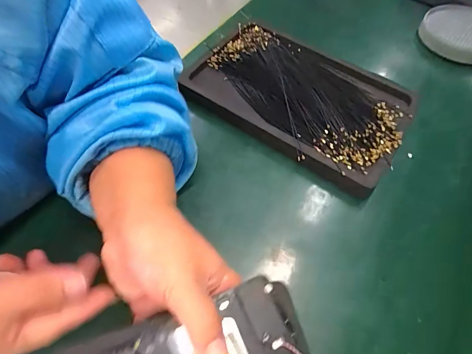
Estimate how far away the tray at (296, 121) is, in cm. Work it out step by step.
Opposite edges: (202, 56), (390, 166)
Real size ~ 24.8 cm
Apparent size = sqrt((390 - 202)**2 + (166 - 56)**2) = 218 px
Focal length ~ 310 px
Distance = focal length * real size / apparent size = 310 * 24.8 / 218 = 35.3 cm
